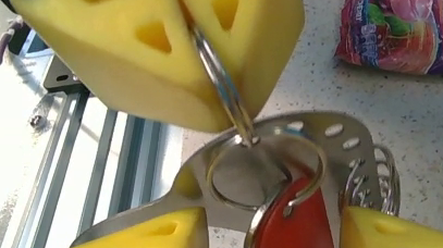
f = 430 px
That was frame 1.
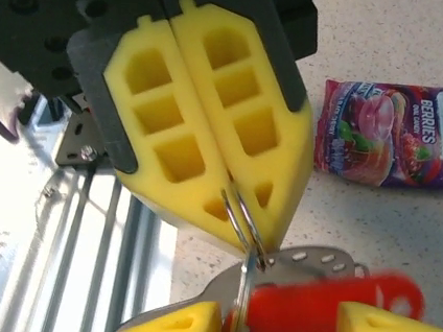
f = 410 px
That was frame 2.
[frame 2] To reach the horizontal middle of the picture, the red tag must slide left.
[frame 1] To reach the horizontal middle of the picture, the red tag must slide left.
